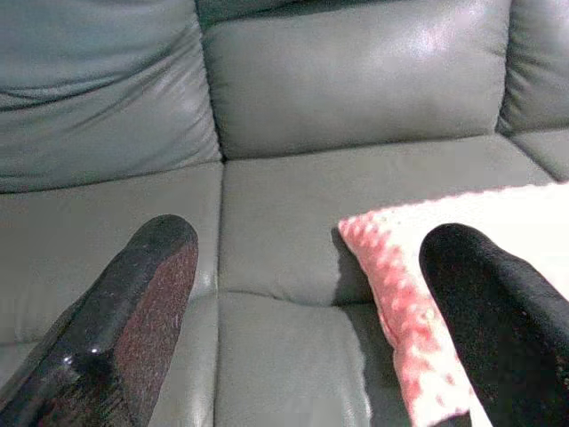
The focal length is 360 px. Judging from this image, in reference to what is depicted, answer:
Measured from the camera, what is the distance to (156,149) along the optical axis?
0.593 metres

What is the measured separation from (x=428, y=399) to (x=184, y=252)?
0.285 metres

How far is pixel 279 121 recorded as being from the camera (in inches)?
23.78

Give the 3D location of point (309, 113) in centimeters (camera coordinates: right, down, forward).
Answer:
(3.4, -16.3, 59.7)

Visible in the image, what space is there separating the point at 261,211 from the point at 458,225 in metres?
0.452

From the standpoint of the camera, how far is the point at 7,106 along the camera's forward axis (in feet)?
1.694

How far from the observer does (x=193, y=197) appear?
0.567 m

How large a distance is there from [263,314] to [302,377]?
0.087 metres

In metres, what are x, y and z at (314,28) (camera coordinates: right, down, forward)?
(0.040, -0.294, 0.576)

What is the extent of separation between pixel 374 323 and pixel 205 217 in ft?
0.928

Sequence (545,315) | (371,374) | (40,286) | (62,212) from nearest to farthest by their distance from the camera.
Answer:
(545,315), (371,374), (40,286), (62,212)

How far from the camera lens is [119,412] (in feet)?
0.200

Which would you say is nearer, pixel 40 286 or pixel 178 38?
pixel 40 286

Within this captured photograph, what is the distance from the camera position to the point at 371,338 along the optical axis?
1.264 ft

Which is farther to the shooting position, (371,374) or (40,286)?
(40,286)

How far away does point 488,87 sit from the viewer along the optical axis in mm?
628

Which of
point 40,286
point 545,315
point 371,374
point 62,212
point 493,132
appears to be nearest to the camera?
point 545,315

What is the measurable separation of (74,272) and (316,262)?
0.316 m

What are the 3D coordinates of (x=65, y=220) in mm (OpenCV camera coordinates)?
(-332, 11, 533)

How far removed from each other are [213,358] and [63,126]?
16.36 inches

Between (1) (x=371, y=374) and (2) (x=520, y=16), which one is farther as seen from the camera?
(2) (x=520, y=16)

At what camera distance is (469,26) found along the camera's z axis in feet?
1.939

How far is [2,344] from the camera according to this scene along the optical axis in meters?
0.426
